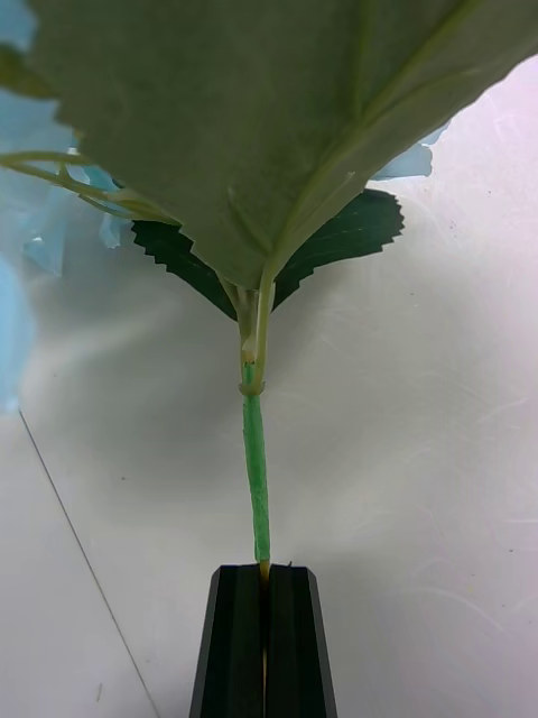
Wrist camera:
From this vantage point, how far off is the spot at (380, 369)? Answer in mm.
166mm

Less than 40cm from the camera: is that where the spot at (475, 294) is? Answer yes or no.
yes

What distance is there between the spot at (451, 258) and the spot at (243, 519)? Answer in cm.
13.7cm

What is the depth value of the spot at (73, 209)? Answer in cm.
14.8cm

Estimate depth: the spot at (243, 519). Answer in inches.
5.5in

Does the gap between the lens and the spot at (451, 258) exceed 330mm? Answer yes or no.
no

